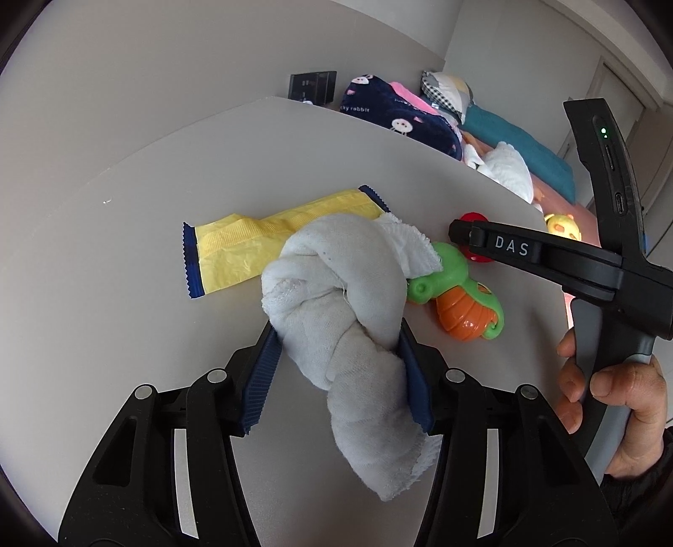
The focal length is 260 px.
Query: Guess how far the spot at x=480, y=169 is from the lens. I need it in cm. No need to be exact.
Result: Around 86 cm
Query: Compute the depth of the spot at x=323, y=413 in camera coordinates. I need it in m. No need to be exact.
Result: Around 0.10 m
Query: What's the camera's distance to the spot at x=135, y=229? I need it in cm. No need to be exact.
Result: Around 15 cm
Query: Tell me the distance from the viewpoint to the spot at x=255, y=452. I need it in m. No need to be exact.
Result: Around 0.09 m
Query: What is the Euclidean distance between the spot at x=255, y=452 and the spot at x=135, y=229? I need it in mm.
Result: Around 168 mm
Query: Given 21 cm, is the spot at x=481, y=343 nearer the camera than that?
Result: Yep
